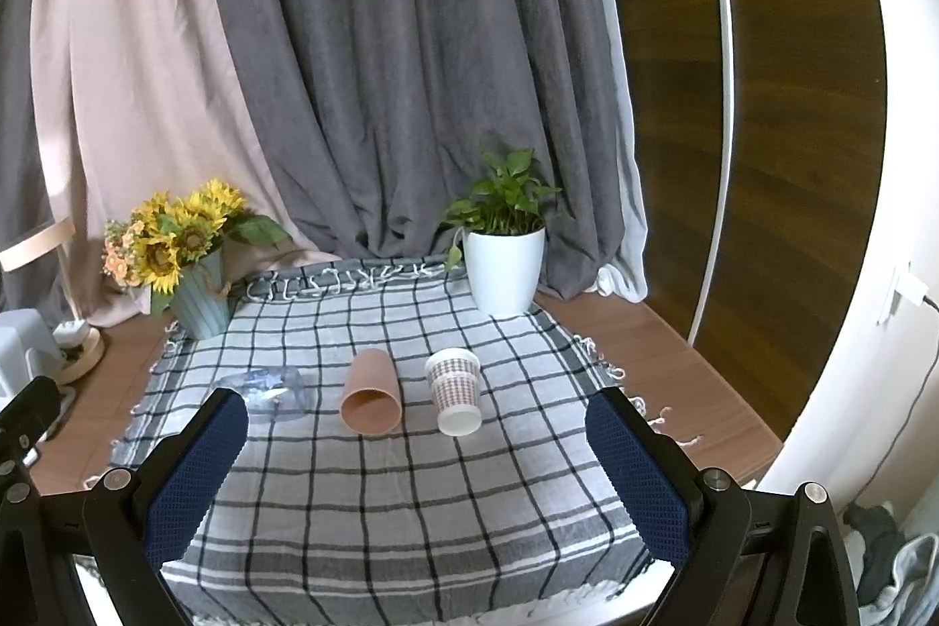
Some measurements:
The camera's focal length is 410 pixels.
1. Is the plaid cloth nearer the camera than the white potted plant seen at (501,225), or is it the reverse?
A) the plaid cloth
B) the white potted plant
A)
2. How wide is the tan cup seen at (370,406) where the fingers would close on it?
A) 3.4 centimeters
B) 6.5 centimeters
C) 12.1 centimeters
B)
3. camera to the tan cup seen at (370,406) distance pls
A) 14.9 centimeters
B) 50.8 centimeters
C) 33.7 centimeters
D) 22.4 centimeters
B)
